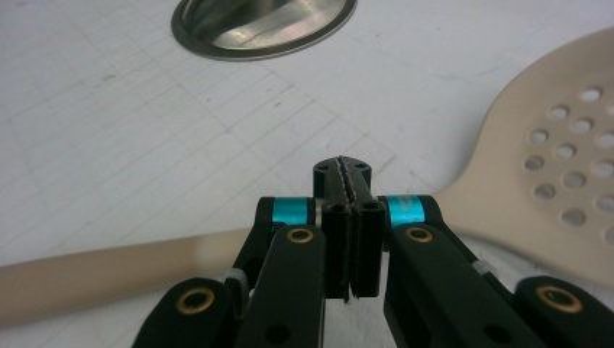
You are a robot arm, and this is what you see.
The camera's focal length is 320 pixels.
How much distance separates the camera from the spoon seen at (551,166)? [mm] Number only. 115
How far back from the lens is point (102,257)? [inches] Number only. 5.2
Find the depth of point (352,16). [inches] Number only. 8.9
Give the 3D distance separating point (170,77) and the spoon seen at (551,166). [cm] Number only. 21.3
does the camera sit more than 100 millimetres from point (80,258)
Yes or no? Yes
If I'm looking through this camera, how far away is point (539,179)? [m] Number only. 0.115
